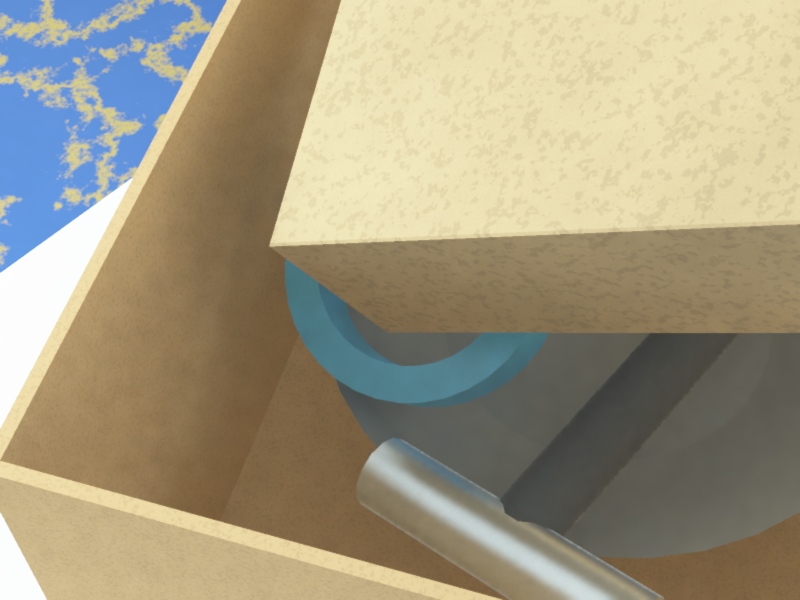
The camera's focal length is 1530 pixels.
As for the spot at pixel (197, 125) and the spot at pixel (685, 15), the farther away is the spot at pixel (197, 125).
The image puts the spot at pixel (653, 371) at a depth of 54 cm.
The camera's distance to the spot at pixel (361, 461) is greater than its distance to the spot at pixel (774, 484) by 11 cm.
